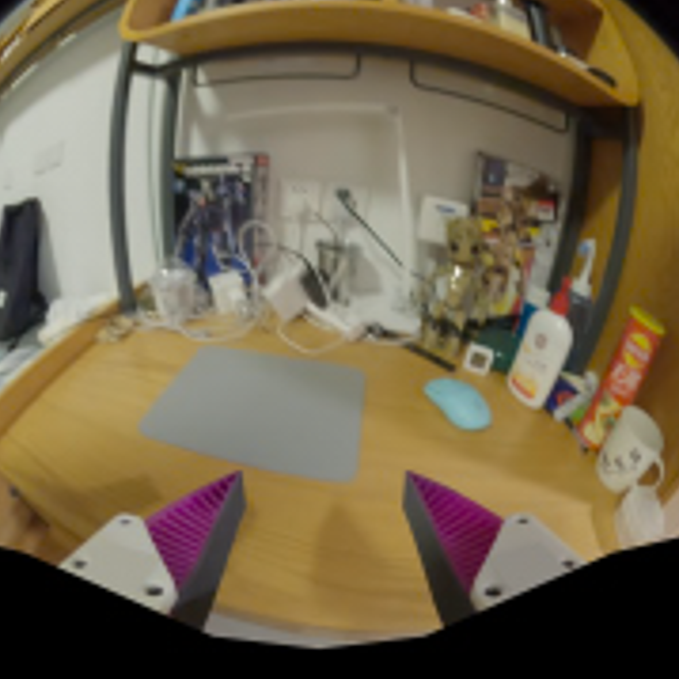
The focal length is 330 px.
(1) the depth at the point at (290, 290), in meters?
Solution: 0.579
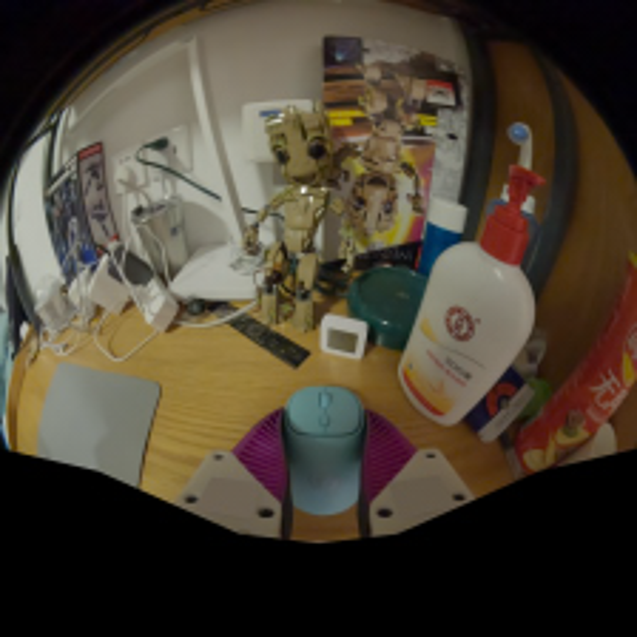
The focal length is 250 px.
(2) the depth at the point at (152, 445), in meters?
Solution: 0.165
